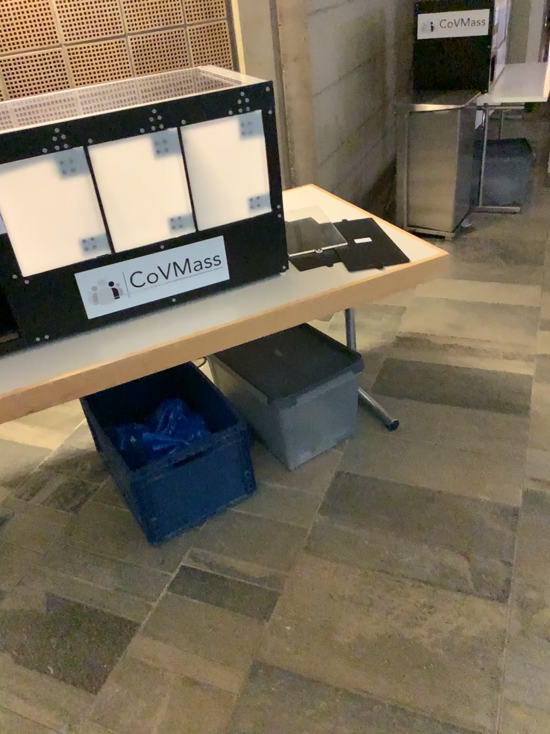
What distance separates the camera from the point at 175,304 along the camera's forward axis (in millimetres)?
1715

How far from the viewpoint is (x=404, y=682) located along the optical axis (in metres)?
1.48

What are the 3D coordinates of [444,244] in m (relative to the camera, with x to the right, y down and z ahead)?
(1.01, -0.68, 3.62)

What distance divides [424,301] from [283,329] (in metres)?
1.19

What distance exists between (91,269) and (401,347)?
1.61 meters

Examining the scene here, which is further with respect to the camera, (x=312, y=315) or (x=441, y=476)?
(x=441, y=476)

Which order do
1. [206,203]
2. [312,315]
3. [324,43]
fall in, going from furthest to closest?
[324,43] → [312,315] → [206,203]

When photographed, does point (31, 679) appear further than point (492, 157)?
No

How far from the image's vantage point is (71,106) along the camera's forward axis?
1.61 metres

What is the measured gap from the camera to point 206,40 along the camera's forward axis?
8.39 feet

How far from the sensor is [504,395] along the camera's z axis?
2.38 metres

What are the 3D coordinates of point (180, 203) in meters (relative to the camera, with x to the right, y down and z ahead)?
(-0.24, -0.40, 1.56)

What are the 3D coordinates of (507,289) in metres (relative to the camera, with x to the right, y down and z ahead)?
(1.18, -0.35, 3.09)

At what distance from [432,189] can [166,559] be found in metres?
2.72

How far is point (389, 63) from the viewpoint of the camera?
4711 millimetres

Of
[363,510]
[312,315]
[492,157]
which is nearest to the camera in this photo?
[312,315]

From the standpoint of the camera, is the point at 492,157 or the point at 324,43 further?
the point at 492,157

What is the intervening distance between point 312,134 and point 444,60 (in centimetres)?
97

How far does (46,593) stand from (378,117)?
422 cm

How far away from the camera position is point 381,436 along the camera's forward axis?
2.27 metres

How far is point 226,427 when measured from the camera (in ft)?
6.75

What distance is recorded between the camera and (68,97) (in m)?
1.68

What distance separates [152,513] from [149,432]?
0.39 metres
